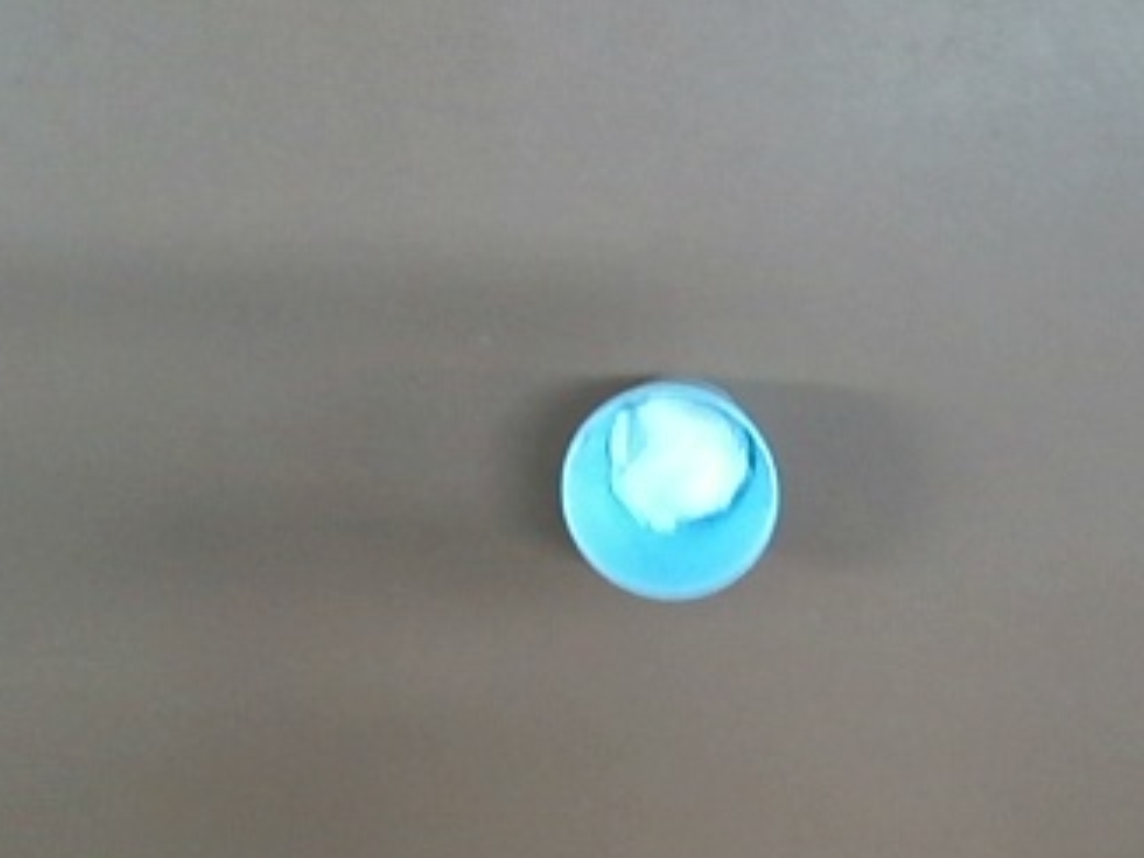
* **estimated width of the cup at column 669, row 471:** 8.3 centimeters
